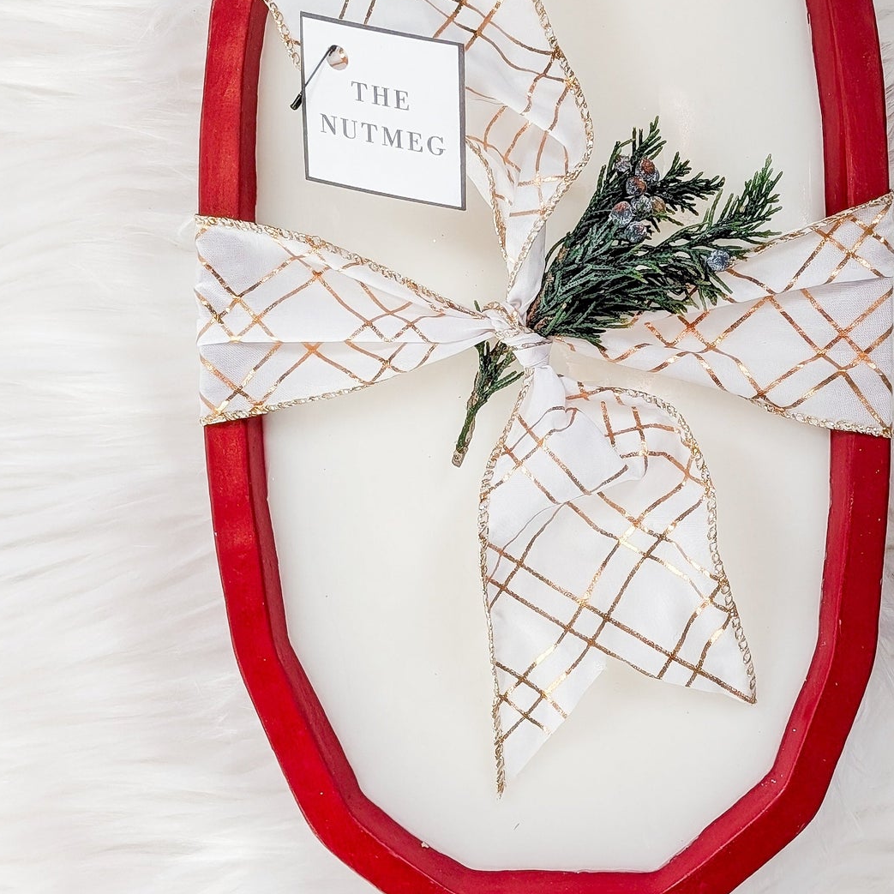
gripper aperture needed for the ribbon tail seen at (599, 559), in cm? about 5.8cm
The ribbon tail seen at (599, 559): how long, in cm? about 10.0cm
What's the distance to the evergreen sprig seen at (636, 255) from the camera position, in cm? about 39.2cm
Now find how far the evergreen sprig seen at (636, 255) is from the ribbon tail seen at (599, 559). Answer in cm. about 7.5cm
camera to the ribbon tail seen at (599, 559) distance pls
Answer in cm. about 40.4cm
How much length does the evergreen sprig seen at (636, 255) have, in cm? about 10.3cm
